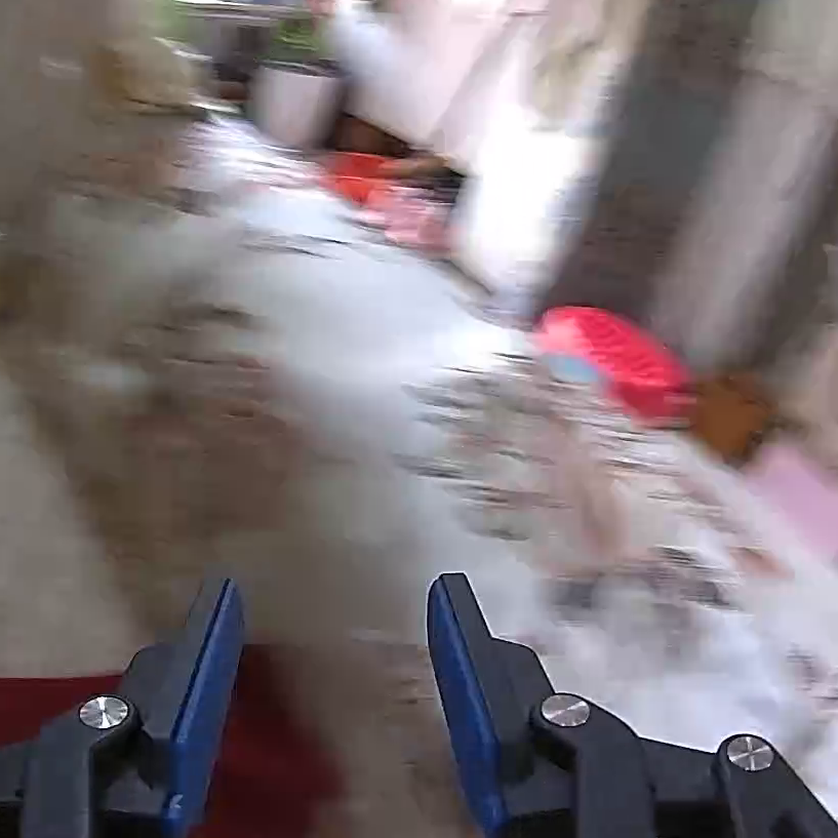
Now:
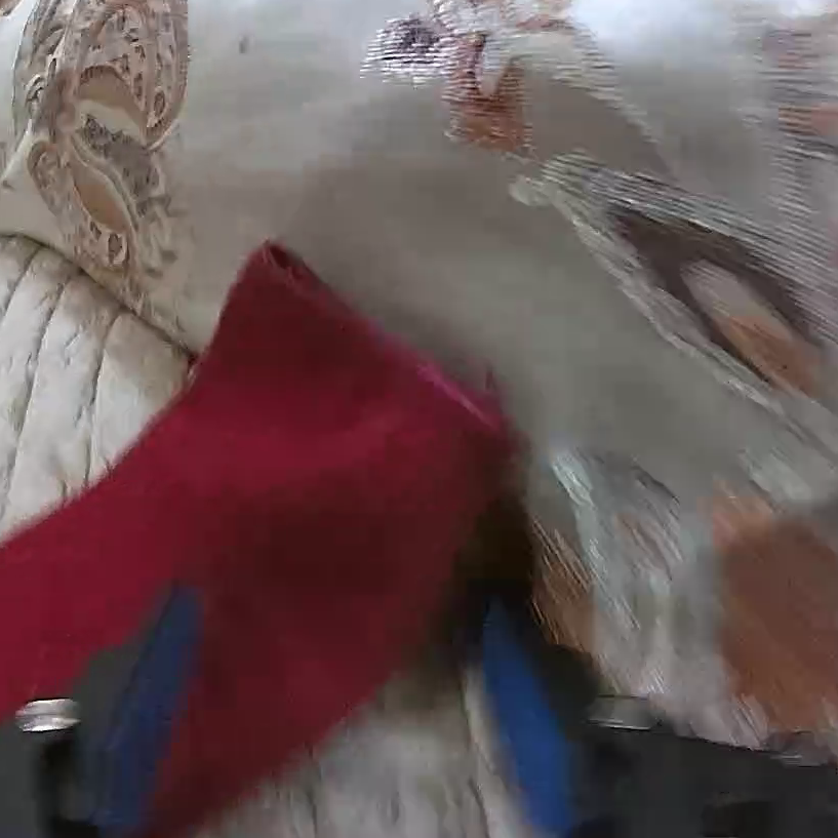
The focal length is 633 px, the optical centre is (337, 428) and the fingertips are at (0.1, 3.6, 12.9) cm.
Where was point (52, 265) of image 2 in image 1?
[71, 461]
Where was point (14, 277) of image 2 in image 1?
[29, 439]
